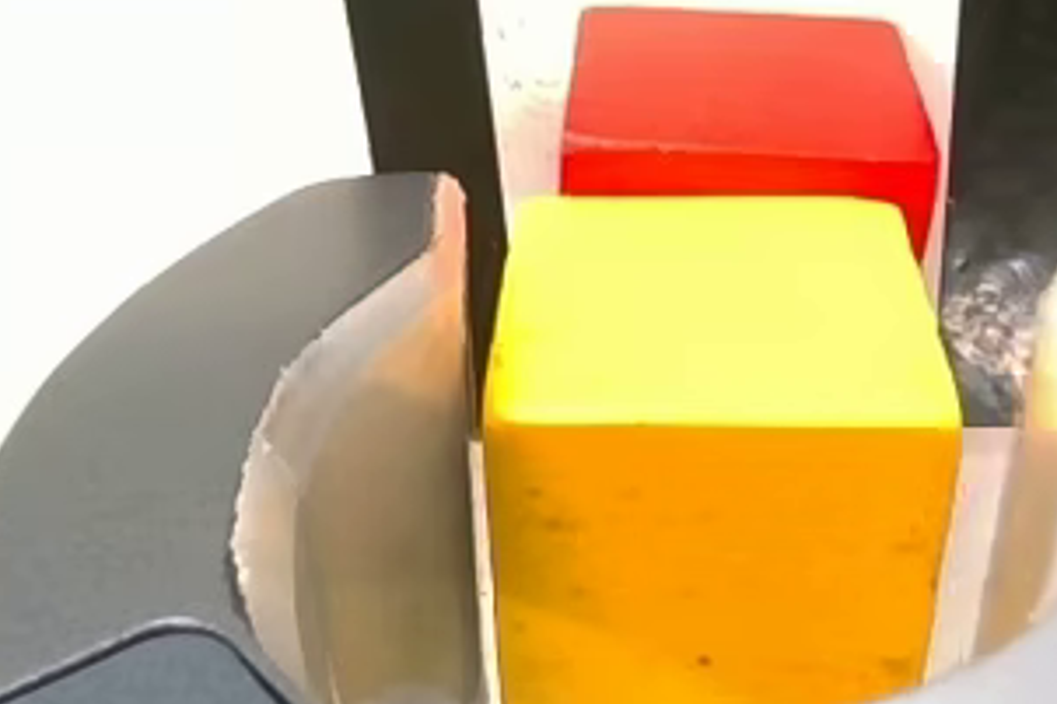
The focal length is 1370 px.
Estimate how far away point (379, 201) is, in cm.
10.9
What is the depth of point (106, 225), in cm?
20.8
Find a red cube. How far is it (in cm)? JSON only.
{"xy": [747, 103], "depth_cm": 15.5}
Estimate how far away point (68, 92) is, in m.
0.20
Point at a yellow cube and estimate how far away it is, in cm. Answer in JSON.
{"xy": [722, 453], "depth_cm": 11.3}
